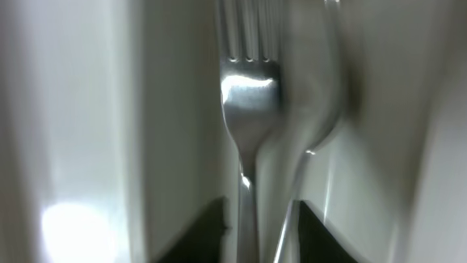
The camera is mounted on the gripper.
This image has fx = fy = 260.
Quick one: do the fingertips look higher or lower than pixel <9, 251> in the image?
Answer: higher
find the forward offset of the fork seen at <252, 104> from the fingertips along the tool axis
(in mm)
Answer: 44 mm
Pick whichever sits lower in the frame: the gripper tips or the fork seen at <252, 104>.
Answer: the gripper tips
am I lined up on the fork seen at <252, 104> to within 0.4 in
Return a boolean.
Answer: false
